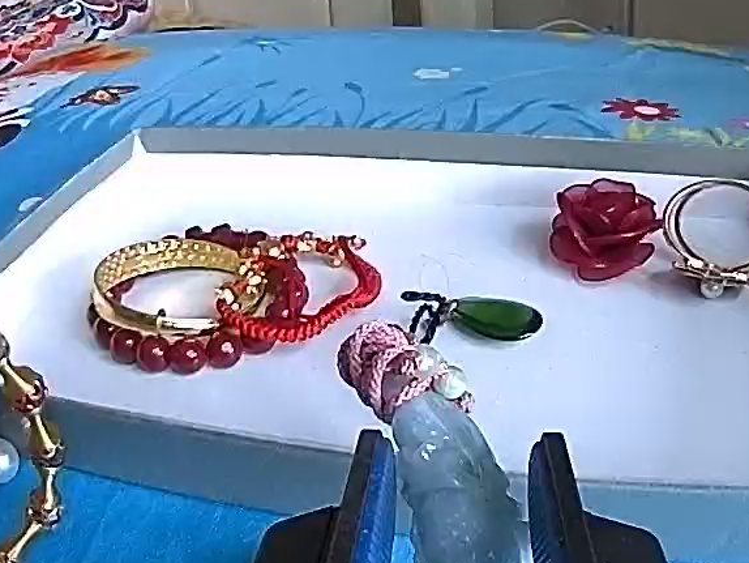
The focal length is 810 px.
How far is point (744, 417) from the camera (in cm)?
22.2
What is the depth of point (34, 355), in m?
0.26
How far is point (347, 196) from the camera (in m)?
0.33
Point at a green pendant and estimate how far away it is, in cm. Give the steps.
Position in the image: (487, 315)
Edges: (449, 309), (539, 328)
Size in the image = √((539 - 449)² + (328 - 309)²) = 92 px
Real size ≈ 3.0 cm
Depth = focal length × real size / size in the image = 810 × 3.0 / 92 = 26.4 cm
